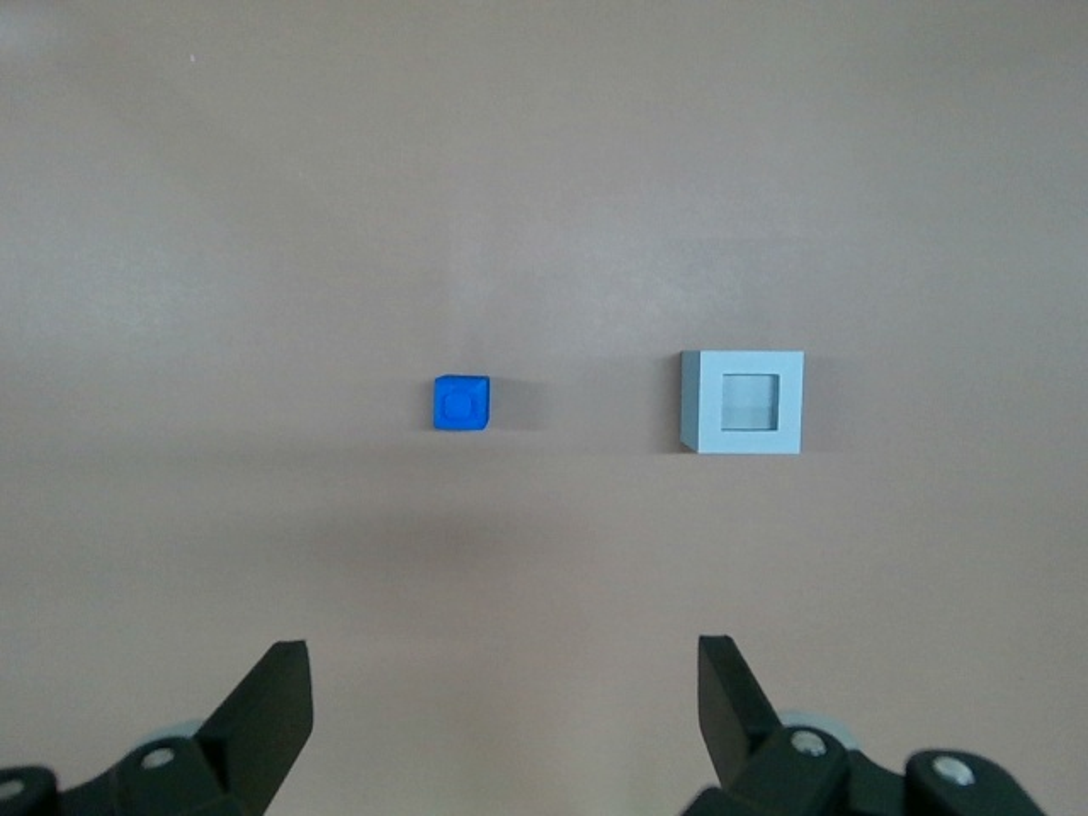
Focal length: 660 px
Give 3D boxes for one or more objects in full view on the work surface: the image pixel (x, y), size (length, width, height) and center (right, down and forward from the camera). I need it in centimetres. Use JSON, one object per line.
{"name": "light blue square block", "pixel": [733, 402], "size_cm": [9.6, 8.9, 8.0], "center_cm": [17.6, -0.9, 60.6]}

